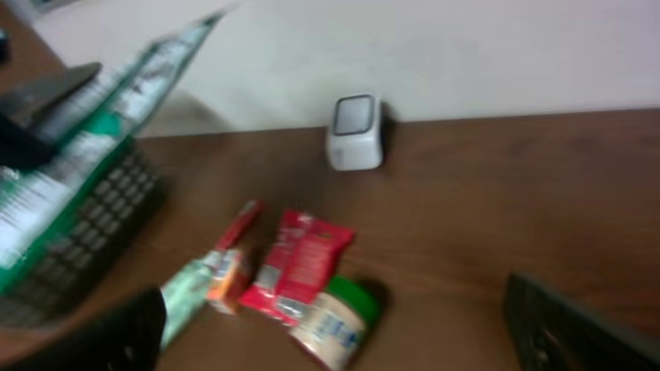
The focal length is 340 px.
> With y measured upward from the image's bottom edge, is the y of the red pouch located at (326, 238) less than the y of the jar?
No
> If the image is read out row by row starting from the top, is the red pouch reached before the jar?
Yes
